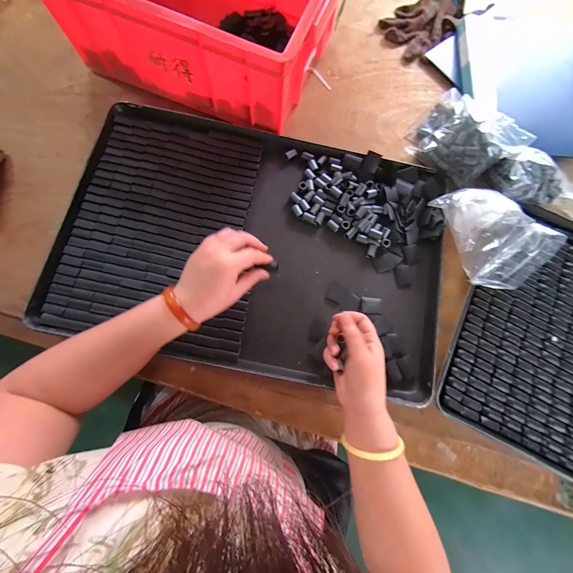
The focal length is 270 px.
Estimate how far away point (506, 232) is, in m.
0.379
